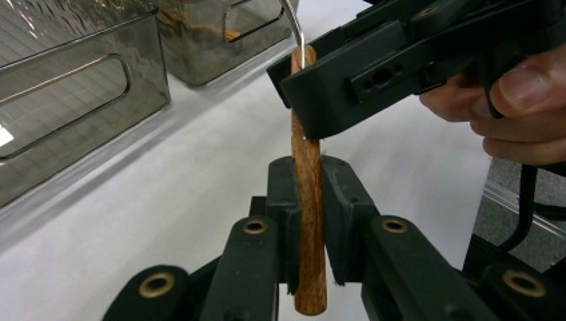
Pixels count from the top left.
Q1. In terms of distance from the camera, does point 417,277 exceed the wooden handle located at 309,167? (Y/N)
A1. N.

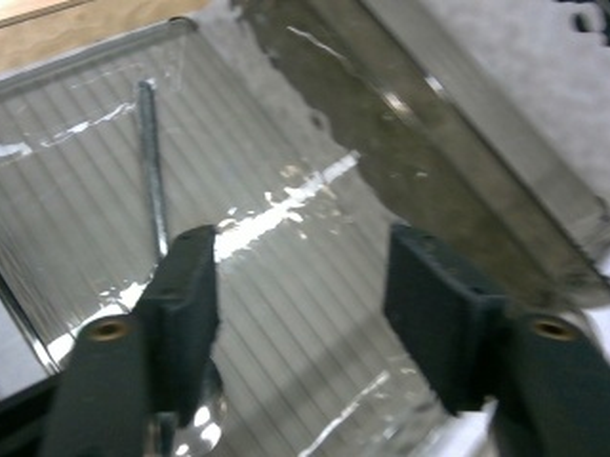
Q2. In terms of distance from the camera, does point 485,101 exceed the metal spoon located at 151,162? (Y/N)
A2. Y.

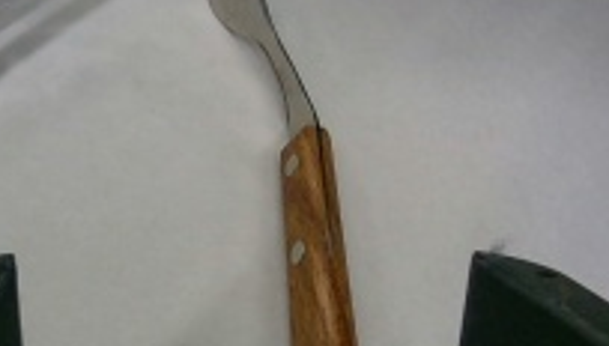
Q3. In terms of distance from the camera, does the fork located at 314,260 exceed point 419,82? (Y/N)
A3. N.

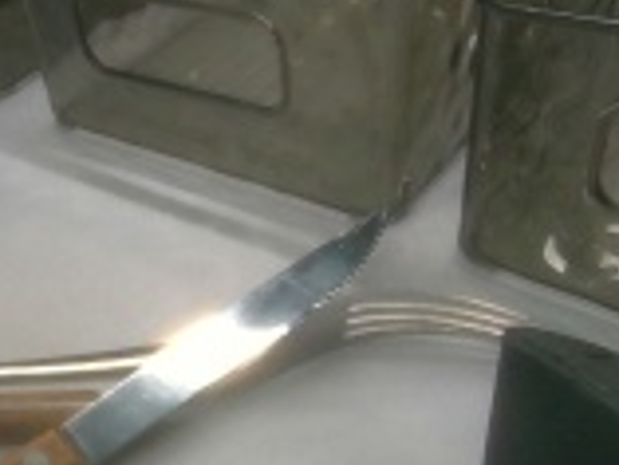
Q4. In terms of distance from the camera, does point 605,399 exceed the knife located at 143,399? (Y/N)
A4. N.

